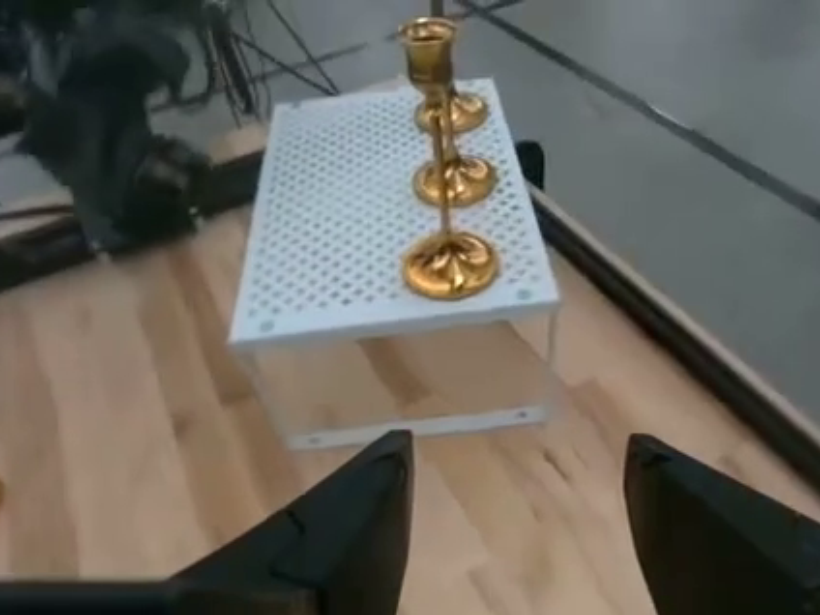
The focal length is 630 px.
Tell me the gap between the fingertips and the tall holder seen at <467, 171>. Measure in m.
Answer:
0.418 metres
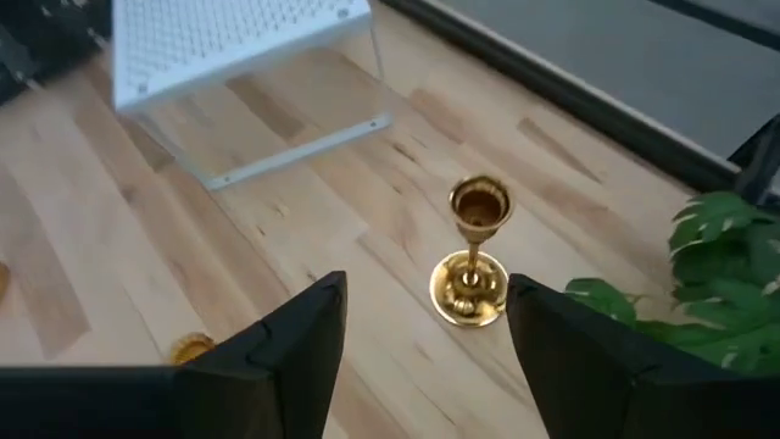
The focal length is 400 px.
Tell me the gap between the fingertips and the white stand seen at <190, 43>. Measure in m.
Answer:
0.330 metres
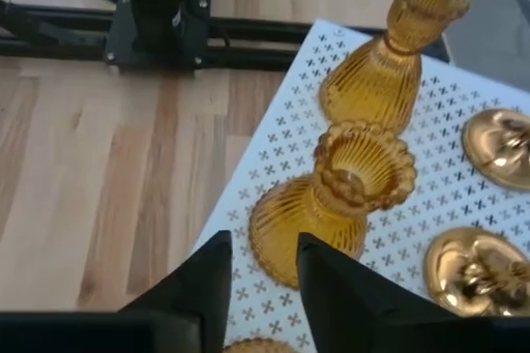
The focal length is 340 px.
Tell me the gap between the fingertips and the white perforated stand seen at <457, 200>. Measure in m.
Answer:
0.180 metres
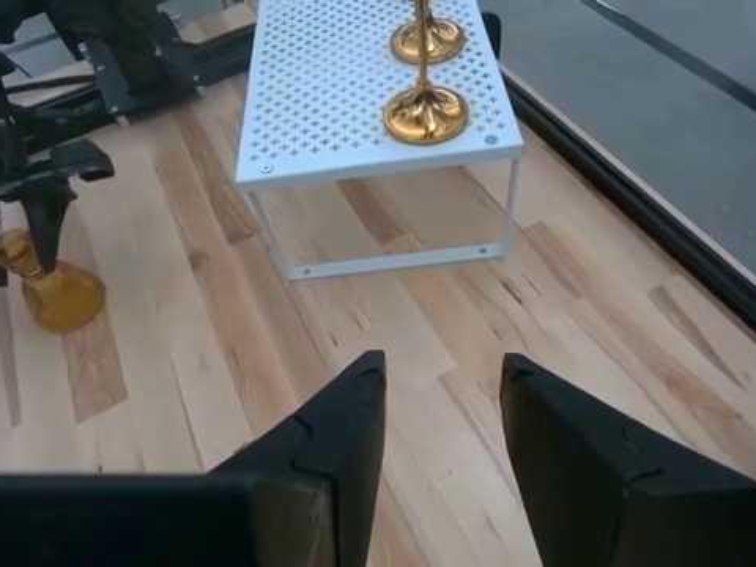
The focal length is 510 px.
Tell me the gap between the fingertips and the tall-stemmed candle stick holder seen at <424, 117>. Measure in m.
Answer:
0.314 metres
